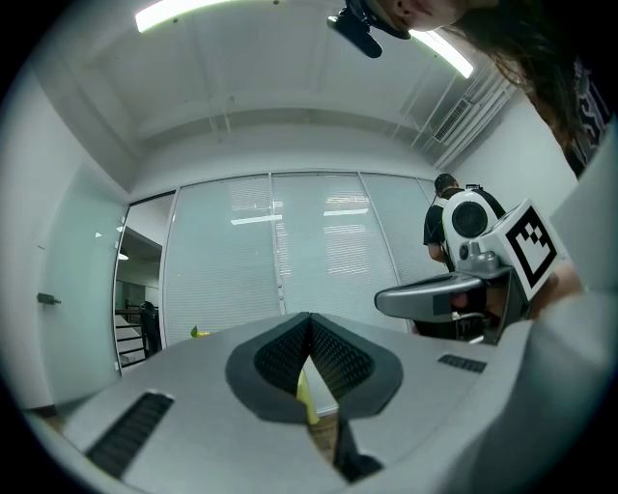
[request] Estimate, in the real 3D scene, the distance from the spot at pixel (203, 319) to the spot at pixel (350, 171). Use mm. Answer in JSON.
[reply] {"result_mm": 2128}
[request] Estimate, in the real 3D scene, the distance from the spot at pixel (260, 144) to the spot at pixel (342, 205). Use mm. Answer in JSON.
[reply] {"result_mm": 1337}
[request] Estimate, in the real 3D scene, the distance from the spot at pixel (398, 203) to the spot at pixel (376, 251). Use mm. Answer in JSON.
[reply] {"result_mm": 780}
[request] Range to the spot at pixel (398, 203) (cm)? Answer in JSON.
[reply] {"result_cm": 160.3}
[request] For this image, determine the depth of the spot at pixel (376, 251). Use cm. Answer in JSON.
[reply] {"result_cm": 133.9}
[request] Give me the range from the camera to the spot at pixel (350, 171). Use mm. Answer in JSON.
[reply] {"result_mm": 1629}
